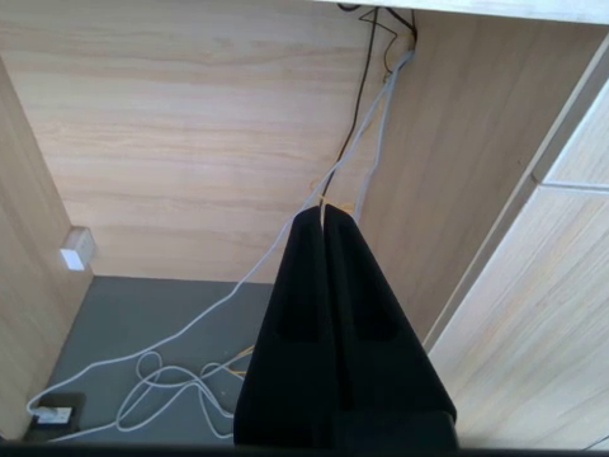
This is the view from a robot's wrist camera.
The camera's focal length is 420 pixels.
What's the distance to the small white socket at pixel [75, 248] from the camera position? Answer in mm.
977 mm

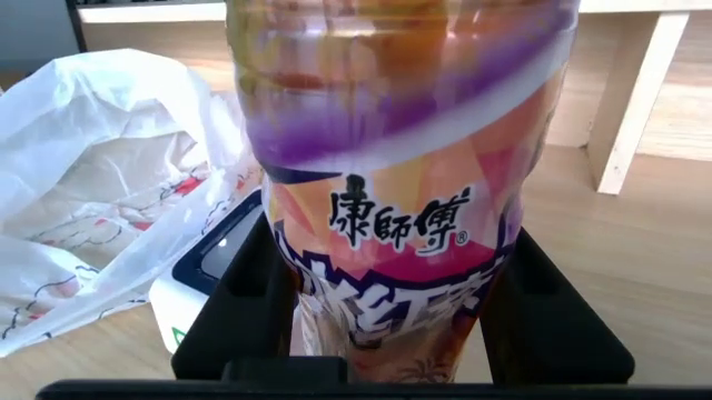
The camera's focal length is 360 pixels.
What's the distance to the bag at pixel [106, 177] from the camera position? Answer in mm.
439 mm

